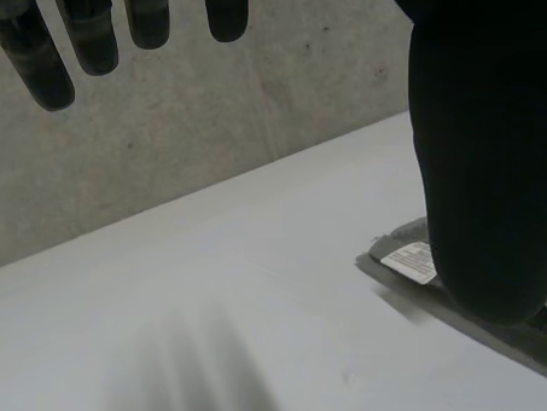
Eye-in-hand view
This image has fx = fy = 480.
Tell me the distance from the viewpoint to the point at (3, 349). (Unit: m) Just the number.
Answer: 0.419
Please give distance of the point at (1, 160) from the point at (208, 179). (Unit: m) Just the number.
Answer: 0.294
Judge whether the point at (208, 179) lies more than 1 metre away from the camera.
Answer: Nope.
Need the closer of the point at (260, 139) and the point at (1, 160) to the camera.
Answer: point at (1, 160)
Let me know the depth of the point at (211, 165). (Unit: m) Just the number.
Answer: 0.736
